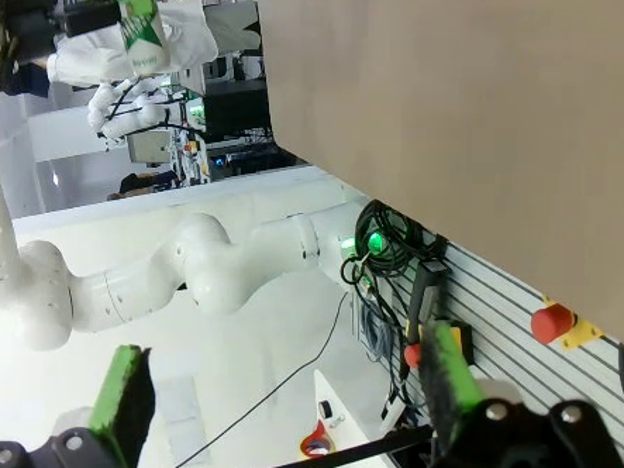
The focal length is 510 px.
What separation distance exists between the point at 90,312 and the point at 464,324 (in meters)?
0.664

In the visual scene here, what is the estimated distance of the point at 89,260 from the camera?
1.799m

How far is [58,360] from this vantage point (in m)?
1.801

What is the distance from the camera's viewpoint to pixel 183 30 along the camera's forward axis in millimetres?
1832

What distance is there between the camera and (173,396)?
2.089 m

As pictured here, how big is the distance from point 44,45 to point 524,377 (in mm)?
765

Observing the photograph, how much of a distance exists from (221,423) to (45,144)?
445.4cm

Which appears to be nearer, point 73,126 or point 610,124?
point 610,124

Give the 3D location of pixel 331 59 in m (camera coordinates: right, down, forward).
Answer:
(0.031, -0.264, 0.739)

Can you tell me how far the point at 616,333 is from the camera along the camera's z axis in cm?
34.8

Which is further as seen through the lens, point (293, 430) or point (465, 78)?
point (293, 430)

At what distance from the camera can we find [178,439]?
2.182 metres

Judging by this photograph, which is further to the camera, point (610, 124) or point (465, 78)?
point (465, 78)

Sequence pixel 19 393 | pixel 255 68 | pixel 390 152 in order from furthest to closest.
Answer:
pixel 255 68
pixel 19 393
pixel 390 152

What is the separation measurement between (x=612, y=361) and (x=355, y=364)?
1.184 m

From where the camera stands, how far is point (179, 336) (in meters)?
1.997

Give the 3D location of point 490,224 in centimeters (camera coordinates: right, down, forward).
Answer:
(17.7, -0.8, 48.0)

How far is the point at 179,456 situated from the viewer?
7.310 ft

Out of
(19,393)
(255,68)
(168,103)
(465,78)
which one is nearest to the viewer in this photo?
(465,78)

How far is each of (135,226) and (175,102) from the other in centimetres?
166.6

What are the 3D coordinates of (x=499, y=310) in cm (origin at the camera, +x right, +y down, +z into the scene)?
(27.5, 11.4, 70.6)

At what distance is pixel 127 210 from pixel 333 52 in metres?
1.294

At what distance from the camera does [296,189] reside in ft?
6.650
